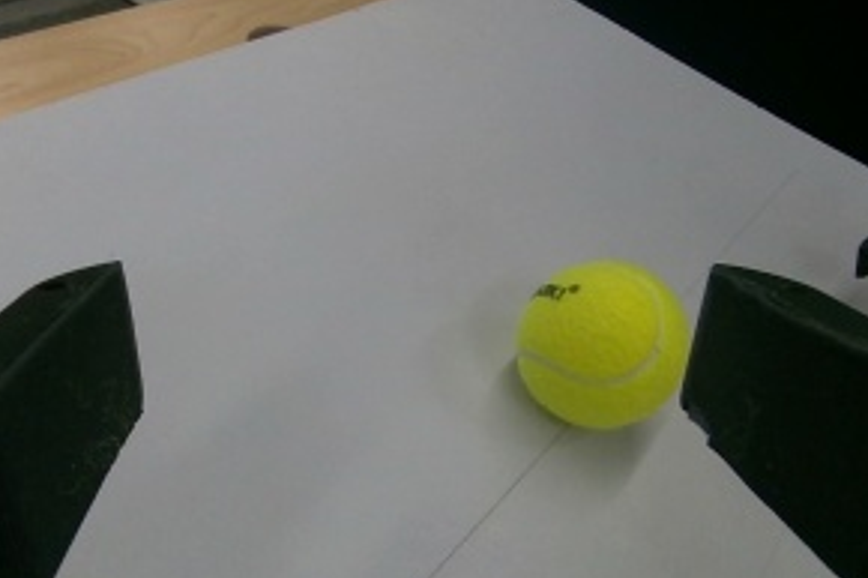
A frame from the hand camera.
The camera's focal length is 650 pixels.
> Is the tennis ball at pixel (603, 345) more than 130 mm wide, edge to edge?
Nope.
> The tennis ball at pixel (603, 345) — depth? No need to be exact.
Approx. 235 mm.
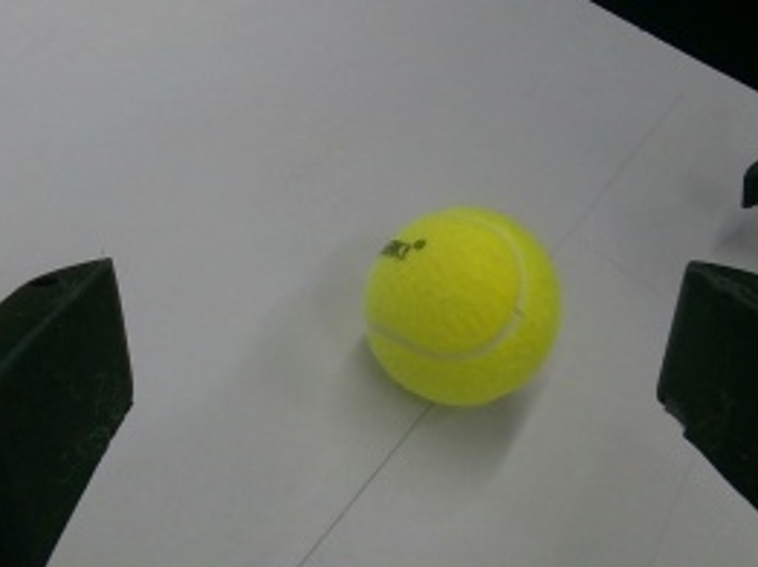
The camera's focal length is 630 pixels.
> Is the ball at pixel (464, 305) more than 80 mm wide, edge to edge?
Nope.
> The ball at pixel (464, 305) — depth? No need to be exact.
Approx. 186 mm.
